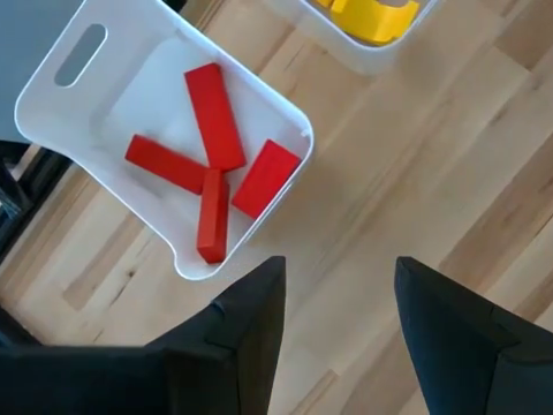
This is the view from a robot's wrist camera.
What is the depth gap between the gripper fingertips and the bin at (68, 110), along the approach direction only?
It's 21.7 centimetres.

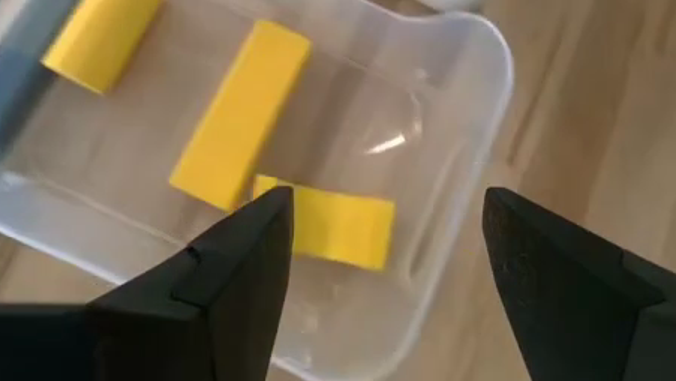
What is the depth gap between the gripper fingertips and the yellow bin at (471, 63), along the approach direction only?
It's 16.1 centimetres.

